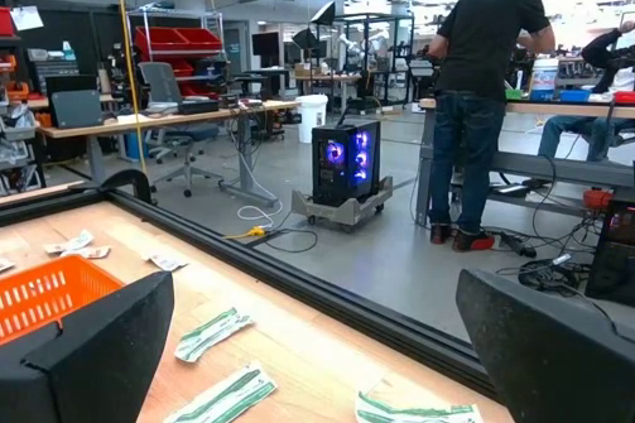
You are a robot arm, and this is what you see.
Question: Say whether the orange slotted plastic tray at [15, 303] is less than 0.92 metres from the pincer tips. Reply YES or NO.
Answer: YES

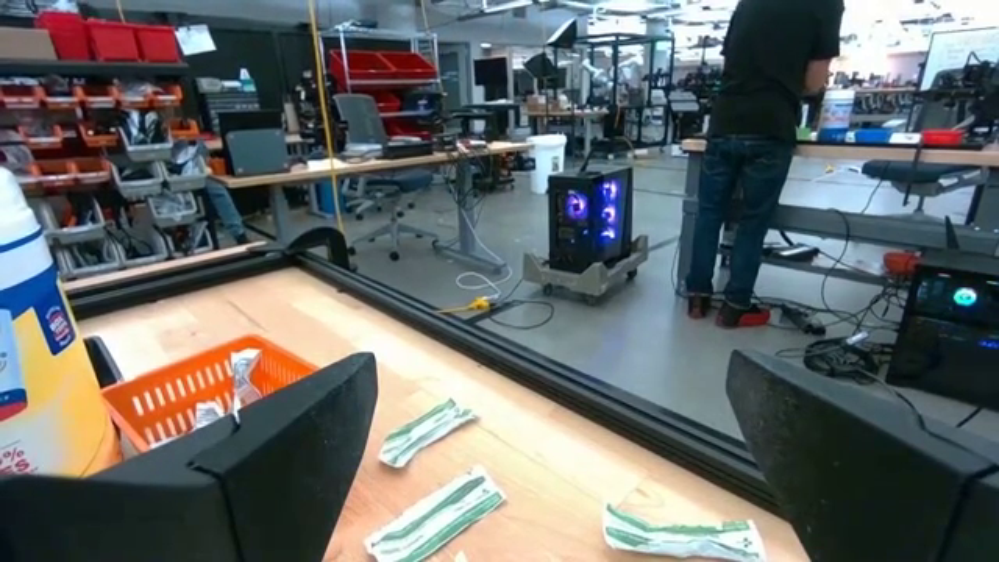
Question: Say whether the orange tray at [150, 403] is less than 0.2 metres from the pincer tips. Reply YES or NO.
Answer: NO

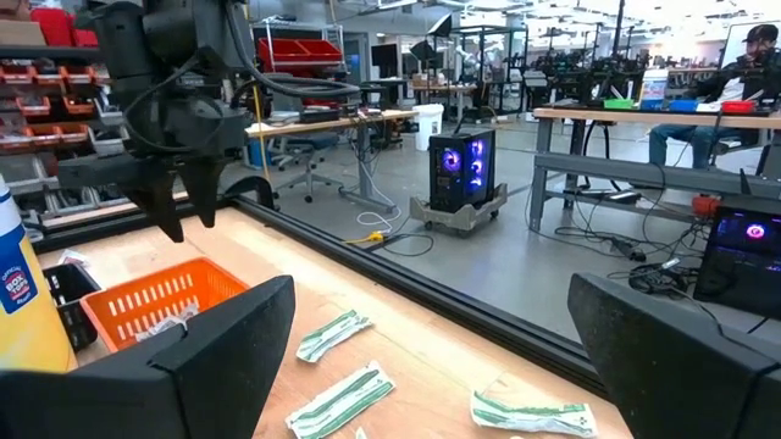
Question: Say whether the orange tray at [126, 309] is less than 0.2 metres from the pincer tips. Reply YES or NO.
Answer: NO

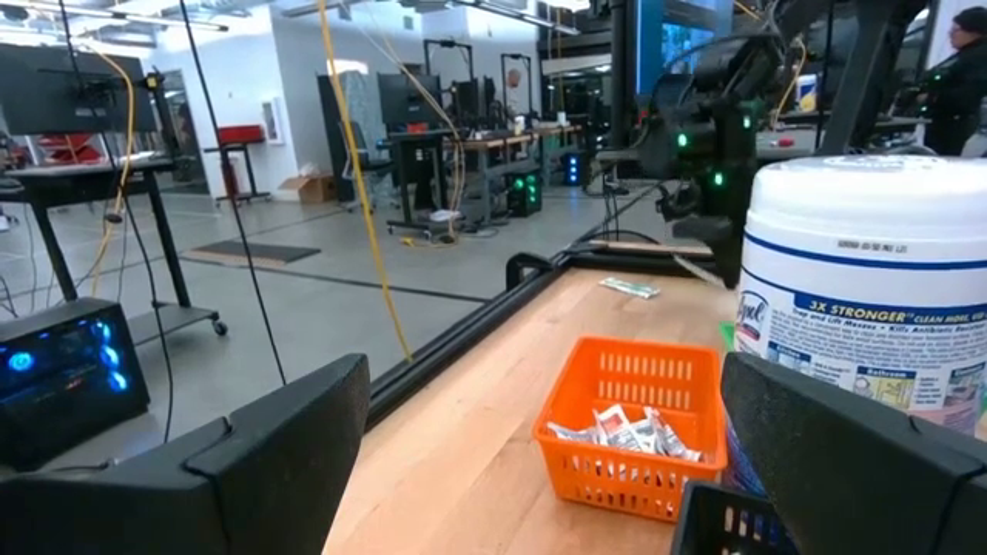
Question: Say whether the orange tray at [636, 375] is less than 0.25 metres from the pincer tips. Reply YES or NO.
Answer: NO

